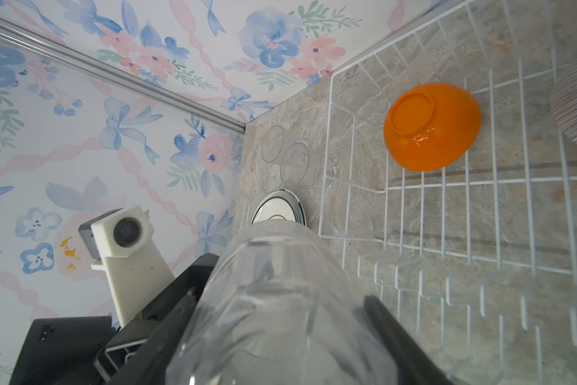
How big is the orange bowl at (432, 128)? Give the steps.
Physical size ~ 10.3 cm
Edge pixels: (419, 85), (446, 166)
Size in the image = sqrt((446 - 419)**2 + (166 - 85)**2) = 85 px
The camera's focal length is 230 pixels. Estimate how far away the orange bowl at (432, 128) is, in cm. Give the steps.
Distance from the camera = focal length * physical size / size in the image = 230 * 10.3 / 85 = 27.9 cm
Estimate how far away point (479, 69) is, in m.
0.318
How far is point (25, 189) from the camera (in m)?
0.538
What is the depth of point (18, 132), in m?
0.546
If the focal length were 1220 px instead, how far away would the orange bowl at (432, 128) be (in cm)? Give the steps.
Distance from the camera = focal length * physical size / size in the image = 1220 * 10.3 / 85 = 147.8 cm
